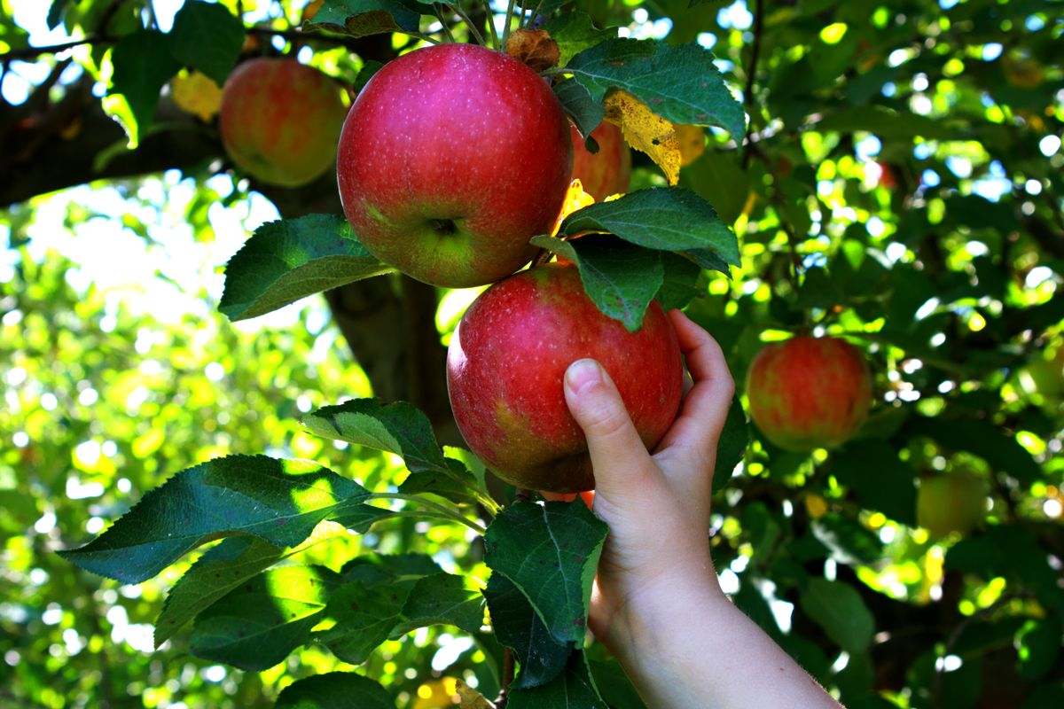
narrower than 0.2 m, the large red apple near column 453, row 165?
Yes.

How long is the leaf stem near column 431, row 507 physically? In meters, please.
0.042 m.

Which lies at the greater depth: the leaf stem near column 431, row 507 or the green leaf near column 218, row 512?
The leaf stem.

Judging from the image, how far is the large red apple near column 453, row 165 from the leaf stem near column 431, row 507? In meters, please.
0.134 m.

